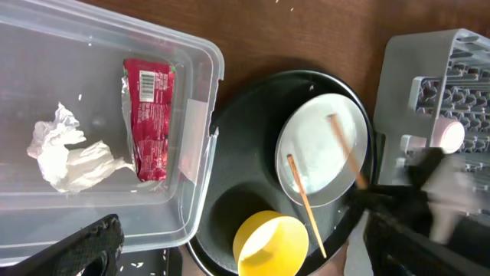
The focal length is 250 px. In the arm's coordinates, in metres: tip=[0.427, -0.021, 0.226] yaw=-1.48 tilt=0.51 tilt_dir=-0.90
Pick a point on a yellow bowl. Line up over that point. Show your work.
Yellow bowl: pixel (271, 237)
Going straight down, the gripper lands at: (164, 135)
Error right in the image ≈ 0.161 m
Error up in the image ≈ -0.183 m
Image right, in the arm's axes = (cos(yaw), sin(yaw)) = (cos(-1.48), sin(-1.48)) = (0.091, -0.996)
Image up, in the arm's axes = (-sin(yaw), cos(yaw)) = (0.996, 0.091)
Move = error right × image right + error up × image up = 0.161 × (0.091, -0.996) + (-0.183) × (0.996, 0.091) = (-0.168, -0.177) m
New position = tip + move = (0.427, -0.021) + (-0.168, -0.177) = (0.259, -0.198) m
Distance to move = √((-0.168)² + (-0.177)²) = 0.244 m
Already lined up (within 0.02 m)? 0.244 ≥ 0.02, so no
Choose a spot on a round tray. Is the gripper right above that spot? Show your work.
Round tray: pixel (246, 192)
Going straight down, the gripper lands at: (164, 135)
Error right in the image ≈ 0.116 m
Error up in the image ≈ -0.098 m
Image right, in the arm's axes = (cos(yaw), sin(yaw)) = (cos(-1.48), sin(-1.48)) = (0.091, -0.996)
Image up, in the arm's axes = (-sin(yaw), cos(yaw)) = (0.996, 0.091)
Move = error right × image right + error up × image up = 0.116 × (0.091, -0.996) + (-0.098) × (0.996, 0.091) = (-0.087, -0.124) m
New position = tip + move = (0.427, -0.021) + (-0.087, -0.124) = (0.340, -0.145) m
Distance to move = √((-0.087)² + (-0.124)²) = 0.151 m
Lined up (within 0.02 m)? 0.151 ≥ 0.02, so no
